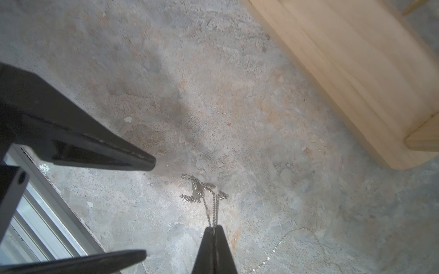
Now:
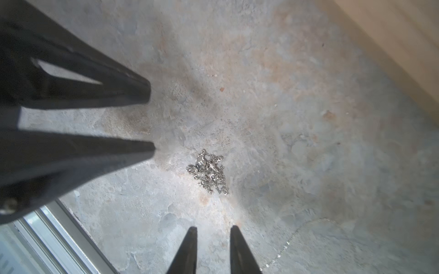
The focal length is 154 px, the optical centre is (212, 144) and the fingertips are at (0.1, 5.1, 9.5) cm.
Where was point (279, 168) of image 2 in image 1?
[271, 188]
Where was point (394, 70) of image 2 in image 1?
[349, 124]
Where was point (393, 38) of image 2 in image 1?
[348, 103]
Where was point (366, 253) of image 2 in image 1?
[332, 255]
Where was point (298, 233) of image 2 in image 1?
[283, 240]
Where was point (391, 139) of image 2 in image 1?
[348, 171]
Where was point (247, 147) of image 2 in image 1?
[247, 170]
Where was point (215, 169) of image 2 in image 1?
[220, 187]
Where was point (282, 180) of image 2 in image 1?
[273, 198]
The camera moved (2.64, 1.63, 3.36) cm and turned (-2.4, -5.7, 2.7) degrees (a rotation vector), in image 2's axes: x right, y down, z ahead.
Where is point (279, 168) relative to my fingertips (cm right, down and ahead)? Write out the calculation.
Same point in image 1: (271, 188)
Lens distortion: small, but non-square pixels can throw off triangulation
Estimated depth ~ 13.5 cm
Right of the camera ~ 5.9 cm
Down from the camera ~ 1.9 cm
Offset = (right, down, depth) - fingertips = (5.9, 1.9, 13.5) - (0.1, 5.1, 9.5) = (5.8, -3.2, 4.0) cm
Would closing now pinch that exact spot? no
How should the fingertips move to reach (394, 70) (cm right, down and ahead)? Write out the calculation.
Same point in image 1: (349, 124)
Lens distortion: small
Without the rotation = (349, 124) rotated by (2.4, 5.7, -2.7) degrees = (379, 107)
Parallax in y = 107 - 70 = 37 px
Pixels from centre = 107 - 144 = -37 px
Depth = (focal length * move down - pixels from centre * move ahead) / parallax = (154 * 1.63 - (-37) * 3.36) / 37 = (251.02 - (-124.32)) / 37 = 375.34 / 37 = 10.1 cm
Right of the camera ~ 11.9 cm
Down from the camera ~ -4.6 cm
Offset = (right, down, depth) - fingertips = (11.9, -4.6, 10.1) - (0.1, 5.1, 9.5) = (11.8, -9.7, 0.6) cm
Would closing now pinch that exact spot? no
